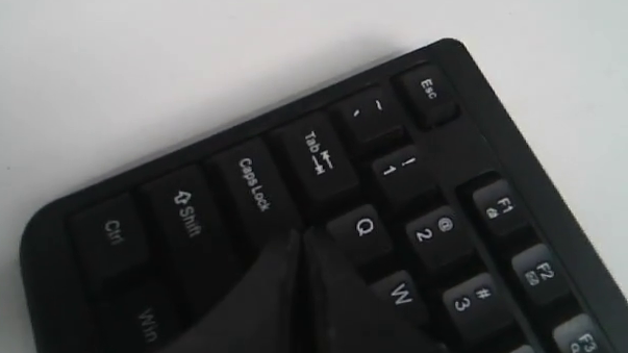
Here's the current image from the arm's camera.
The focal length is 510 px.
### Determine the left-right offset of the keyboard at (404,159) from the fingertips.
0.029 meters right

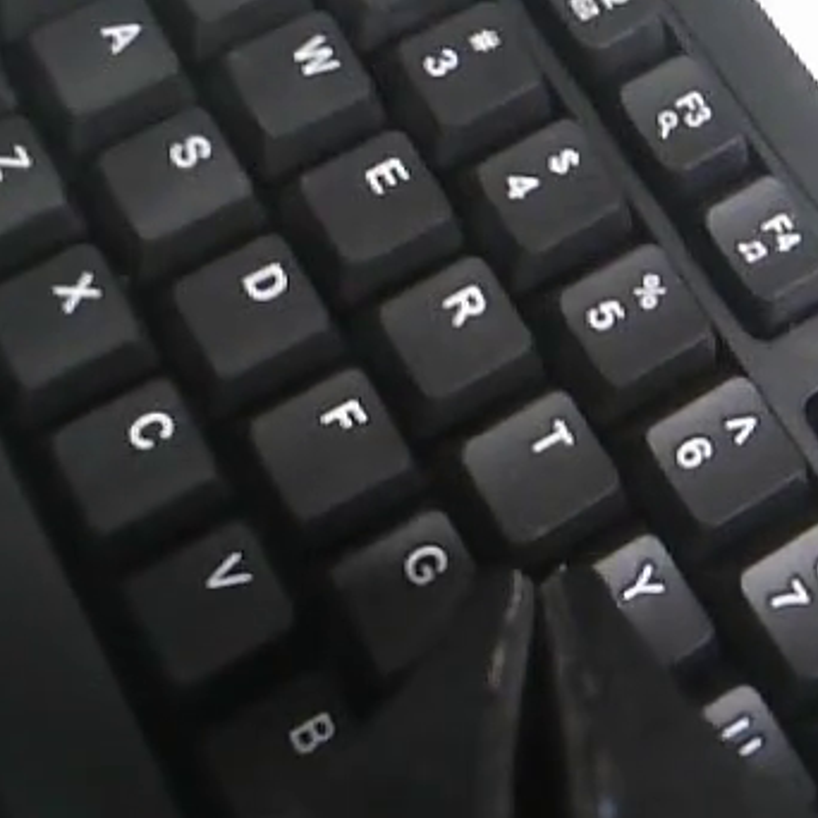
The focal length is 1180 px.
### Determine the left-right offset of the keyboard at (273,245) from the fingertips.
0.030 meters left

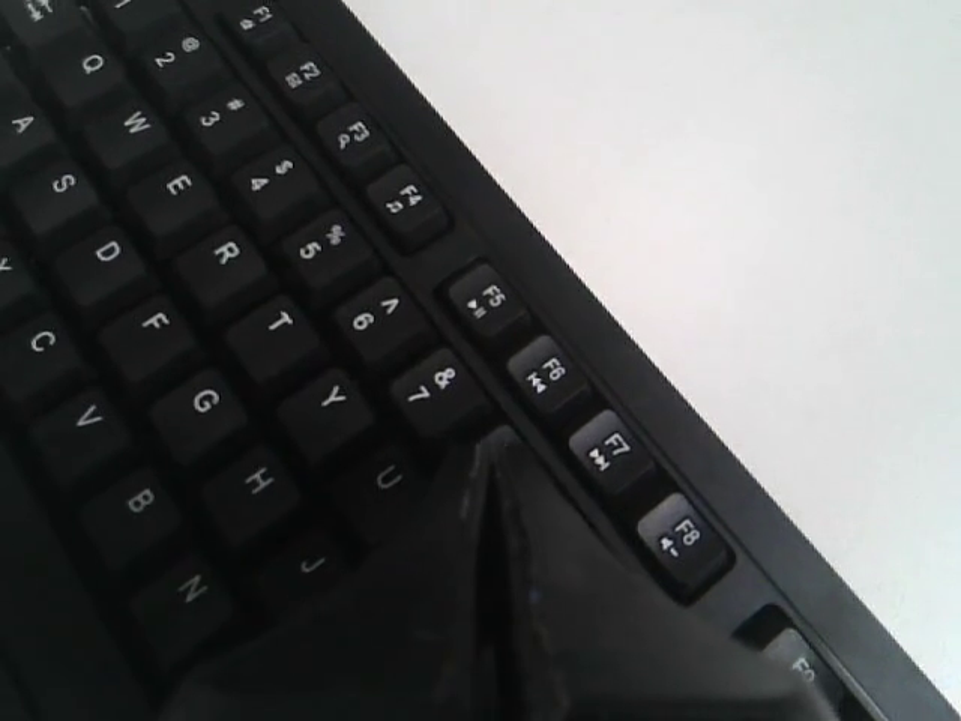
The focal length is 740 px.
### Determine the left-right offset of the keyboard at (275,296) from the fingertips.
0.041 meters left

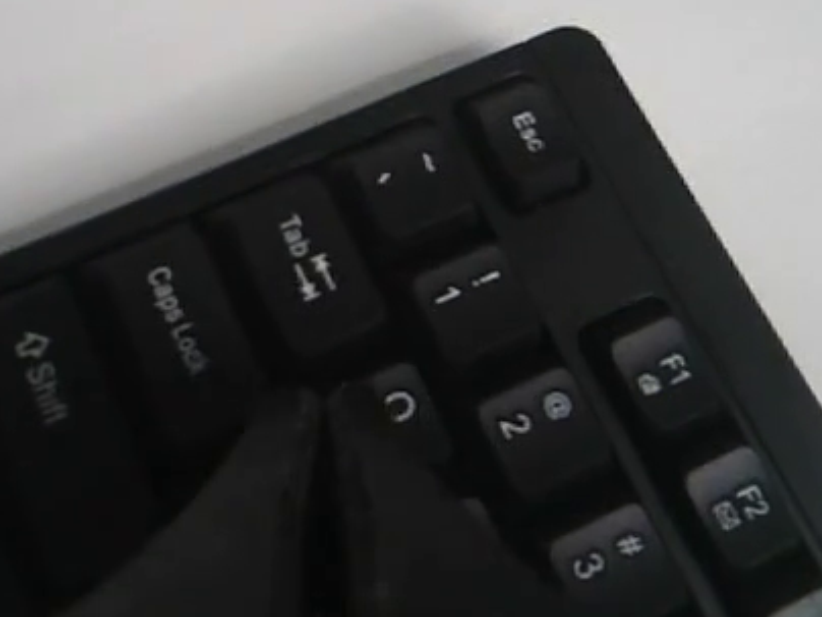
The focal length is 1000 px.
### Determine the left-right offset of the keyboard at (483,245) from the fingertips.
0.023 meters right

